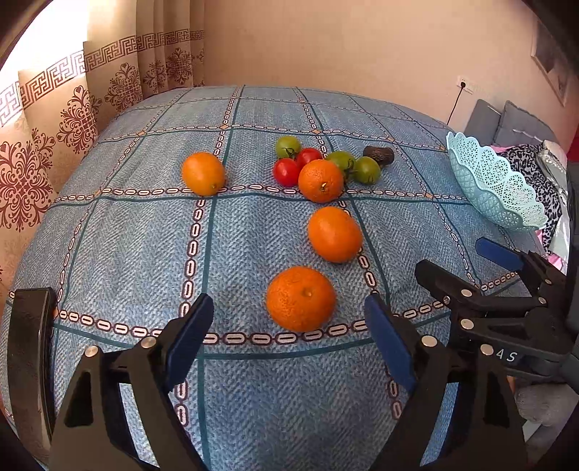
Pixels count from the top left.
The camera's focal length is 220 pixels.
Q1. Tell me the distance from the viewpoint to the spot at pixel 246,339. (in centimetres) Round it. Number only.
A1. 12

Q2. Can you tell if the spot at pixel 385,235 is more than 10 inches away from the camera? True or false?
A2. False.

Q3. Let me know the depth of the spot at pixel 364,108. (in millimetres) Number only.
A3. 408

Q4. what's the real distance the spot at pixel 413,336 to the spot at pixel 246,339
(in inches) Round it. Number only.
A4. 4

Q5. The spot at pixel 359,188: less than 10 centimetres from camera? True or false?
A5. False.

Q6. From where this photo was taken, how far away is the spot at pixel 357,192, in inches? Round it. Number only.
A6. 9

